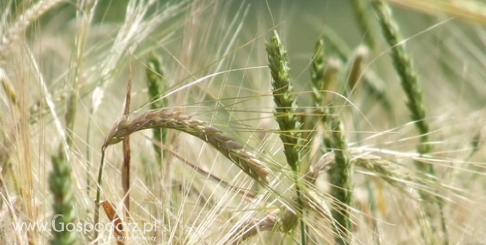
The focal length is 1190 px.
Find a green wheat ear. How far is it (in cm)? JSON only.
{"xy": [285, 102], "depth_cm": 69.7}
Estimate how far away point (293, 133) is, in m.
0.703
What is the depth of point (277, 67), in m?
0.692
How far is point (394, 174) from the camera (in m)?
0.801
